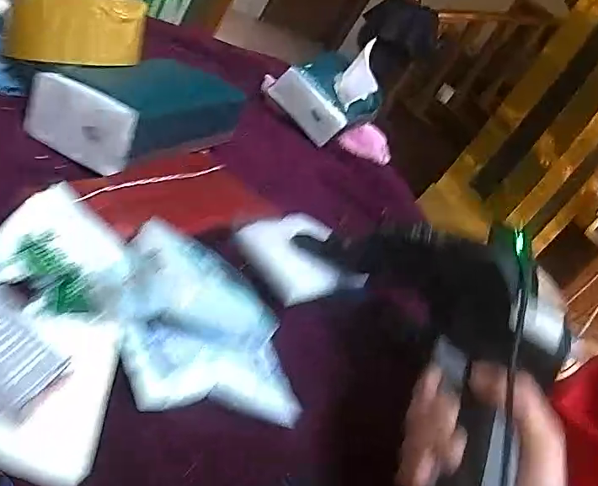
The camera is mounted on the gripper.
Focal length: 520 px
(1) Which has the lower depth value, the surface at (336, 132) or the surface at (400, 102)?
Solution: surface at (336, 132)
(2) Measured from the camera, is the surface at (261, 40) farther than the surface at (300, 466)? True or false?
Solution: True.
(3) Compare the depth of the surface at (50, 98) and the surface at (490, 276); which is closer to the camera?
Solution: surface at (490, 276)
(4) Tell me the distance from the viewpoint to the surface at (304, 402). [inches] Round it.
Solution: 11
